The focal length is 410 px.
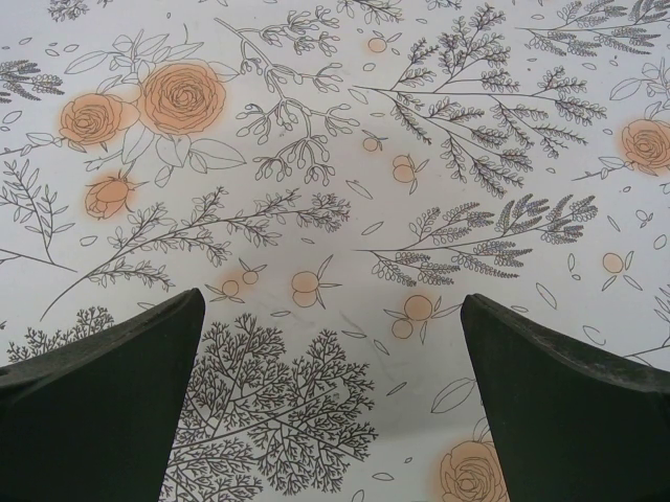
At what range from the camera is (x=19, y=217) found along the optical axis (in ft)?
0.560

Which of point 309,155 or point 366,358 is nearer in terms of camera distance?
point 366,358

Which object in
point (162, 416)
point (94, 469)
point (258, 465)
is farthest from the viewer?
point (258, 465)

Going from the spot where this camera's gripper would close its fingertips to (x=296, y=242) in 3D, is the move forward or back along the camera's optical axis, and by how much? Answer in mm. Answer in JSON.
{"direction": "forward", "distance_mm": 25}

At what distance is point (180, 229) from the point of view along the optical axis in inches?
6.81

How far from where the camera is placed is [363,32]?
203mm

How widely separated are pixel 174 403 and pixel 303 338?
0.055 meters

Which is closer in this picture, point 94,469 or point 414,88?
point 94,469

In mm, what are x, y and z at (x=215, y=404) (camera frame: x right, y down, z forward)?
(-46, 59, 156)

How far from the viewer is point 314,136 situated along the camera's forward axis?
0.187 m

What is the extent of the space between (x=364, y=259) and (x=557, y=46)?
15.1 cm

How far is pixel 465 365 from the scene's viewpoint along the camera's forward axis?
165 millimetres

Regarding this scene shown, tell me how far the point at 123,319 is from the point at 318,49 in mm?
151

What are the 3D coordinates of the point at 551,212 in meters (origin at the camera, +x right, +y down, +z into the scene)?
(0.096, -0.016, 0.183)

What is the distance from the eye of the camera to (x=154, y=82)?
0.190 m

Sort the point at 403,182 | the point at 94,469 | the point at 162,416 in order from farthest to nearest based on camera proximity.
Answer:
the point at 403,182, the point at 162,416, the point at 94,469

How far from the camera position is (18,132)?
0.181 m

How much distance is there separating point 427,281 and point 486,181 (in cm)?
5.5

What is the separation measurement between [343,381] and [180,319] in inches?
2.68

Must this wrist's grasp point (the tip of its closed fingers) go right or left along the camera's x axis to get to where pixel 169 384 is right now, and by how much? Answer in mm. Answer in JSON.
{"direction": "left", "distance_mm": 47}

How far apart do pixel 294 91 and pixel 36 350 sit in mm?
153

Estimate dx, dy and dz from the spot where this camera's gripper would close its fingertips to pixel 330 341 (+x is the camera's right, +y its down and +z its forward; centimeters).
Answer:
(-0.1, 1.8, 1.5)

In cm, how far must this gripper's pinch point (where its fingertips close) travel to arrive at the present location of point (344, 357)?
2.8

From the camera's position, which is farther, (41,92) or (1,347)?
(41,92)

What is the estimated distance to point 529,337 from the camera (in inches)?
3.96

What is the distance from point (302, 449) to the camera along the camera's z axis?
6.05 inches

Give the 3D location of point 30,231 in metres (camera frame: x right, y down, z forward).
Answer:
(-0.127, -0.007, 0.169)
